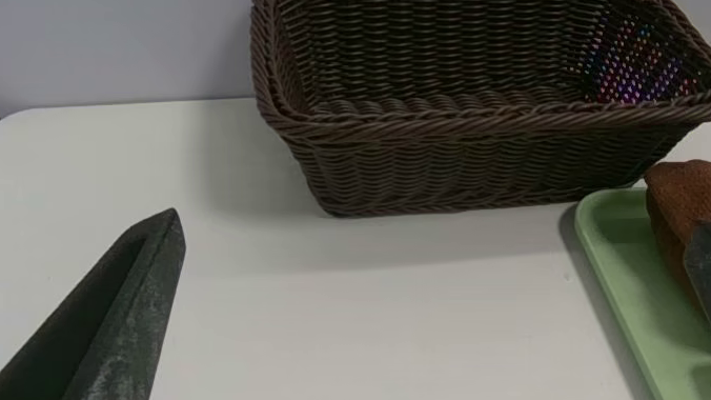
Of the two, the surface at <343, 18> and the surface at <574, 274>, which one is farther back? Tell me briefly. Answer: The more distant is the surface at <343, 18>.
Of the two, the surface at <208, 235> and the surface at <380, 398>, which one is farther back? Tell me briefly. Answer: The more distant is the surface at <208, 235>.
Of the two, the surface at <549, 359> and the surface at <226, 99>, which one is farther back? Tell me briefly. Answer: The more distant is the surface at <226, 99>.
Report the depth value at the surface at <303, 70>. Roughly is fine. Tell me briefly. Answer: The surface at <303, 70> sits about 54 cm away.
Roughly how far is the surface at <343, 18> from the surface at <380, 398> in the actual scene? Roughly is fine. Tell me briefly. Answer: About 30 cm, straight-line.
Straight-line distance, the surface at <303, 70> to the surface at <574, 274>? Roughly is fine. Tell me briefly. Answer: 26 cm
